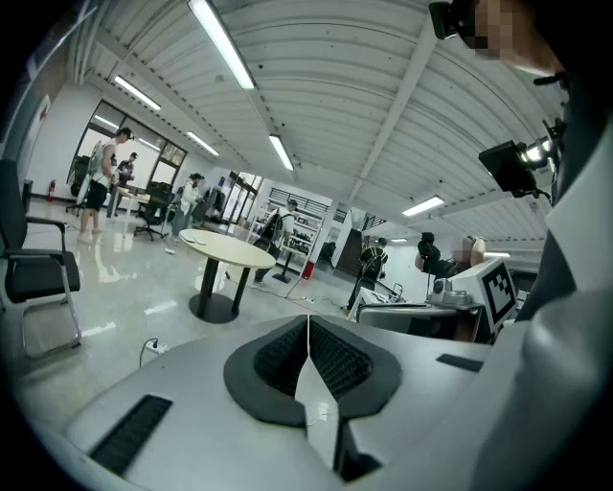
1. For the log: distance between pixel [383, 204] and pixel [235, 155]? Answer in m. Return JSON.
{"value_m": 4.95}
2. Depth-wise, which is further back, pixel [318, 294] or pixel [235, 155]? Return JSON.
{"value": "pixel [235, 155]"}
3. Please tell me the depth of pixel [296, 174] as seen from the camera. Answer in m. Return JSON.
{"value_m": 4.34}
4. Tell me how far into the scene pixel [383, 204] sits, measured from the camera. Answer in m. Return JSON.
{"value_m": 4.03}
